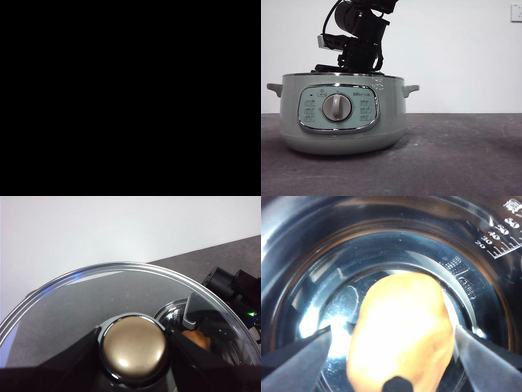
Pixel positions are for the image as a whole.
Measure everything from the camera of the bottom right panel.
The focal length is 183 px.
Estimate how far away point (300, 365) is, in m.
0.08
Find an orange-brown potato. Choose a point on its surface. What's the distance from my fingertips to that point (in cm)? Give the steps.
Where the fingertips would meet: pixel (394, 329), depth ≈ 13.4 cm
Orange-brown potato: pixel (402, 331), depth ≈ 9.2 cm
Ahead = object depth - fingertip depth = 9.2 - 13.4 = -4.2 cm
Right of the fingertips ≈ 0.4 cm
Down from the fingertips ≈ -0.7 cm
Total distance = √(ahead² + right² + down²) = √((-4.2)² + 0.4² + (-0.7)²) = 4.3 cm
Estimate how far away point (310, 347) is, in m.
0.09
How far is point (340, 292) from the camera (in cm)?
16.6
